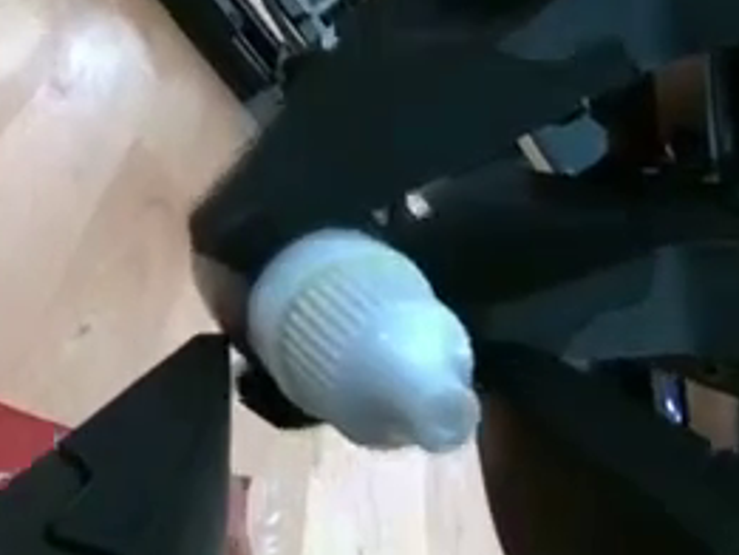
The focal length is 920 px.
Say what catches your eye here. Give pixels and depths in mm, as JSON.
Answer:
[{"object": "white cap", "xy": [361, 346], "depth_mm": 84}]

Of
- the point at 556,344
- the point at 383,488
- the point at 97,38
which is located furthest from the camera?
the point at 383,488

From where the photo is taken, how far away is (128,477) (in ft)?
0.23

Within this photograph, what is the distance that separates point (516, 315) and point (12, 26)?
0.31 meters

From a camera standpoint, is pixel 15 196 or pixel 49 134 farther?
pixel 49 134

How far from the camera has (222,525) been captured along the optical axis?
9.5 centimetres

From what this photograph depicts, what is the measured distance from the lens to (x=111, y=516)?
0.06 meters

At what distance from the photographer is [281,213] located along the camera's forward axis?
0.302ft

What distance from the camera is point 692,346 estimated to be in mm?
126

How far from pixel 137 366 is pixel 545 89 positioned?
24.5 centimetres

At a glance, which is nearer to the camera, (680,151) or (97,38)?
(680,151)

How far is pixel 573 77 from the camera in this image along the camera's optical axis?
0.10 m

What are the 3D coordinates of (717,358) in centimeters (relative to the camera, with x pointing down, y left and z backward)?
(1.0, -4.5, -12.8)

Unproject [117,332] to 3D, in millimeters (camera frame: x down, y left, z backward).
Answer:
(19, 89, -317)

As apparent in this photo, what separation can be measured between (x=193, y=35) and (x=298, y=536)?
0.28 metres

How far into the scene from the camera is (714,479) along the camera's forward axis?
73 millimetres

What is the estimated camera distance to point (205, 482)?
0.274 ft

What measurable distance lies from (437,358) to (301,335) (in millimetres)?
13
